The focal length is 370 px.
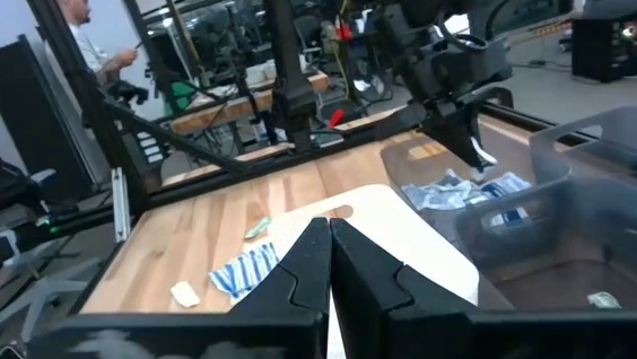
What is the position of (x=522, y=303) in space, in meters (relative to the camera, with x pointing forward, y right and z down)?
(0.319, 0.173, 0.105)

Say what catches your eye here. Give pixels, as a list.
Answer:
- person (76,7)

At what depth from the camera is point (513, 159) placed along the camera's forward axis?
17.19 inches

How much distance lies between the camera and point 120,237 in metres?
0.657

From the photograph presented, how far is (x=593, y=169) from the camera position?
44.3 centimetres

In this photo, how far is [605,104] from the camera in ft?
8.667

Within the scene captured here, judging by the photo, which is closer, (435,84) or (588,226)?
(588,226)

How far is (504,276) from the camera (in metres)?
0.348

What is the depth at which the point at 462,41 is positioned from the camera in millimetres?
389

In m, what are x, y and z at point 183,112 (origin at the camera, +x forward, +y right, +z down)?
(1.866, -0.699, -0.347)

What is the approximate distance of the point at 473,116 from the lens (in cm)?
42.4

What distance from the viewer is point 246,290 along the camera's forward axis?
1.407ft

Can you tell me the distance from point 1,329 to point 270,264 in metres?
2.468

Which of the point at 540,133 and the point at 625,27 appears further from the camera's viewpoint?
the point at 625,27

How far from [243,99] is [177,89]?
0.726m

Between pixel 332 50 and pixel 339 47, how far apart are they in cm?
15.5

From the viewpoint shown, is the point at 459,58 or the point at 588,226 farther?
the point at 459,58

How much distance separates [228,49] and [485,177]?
155.5cm
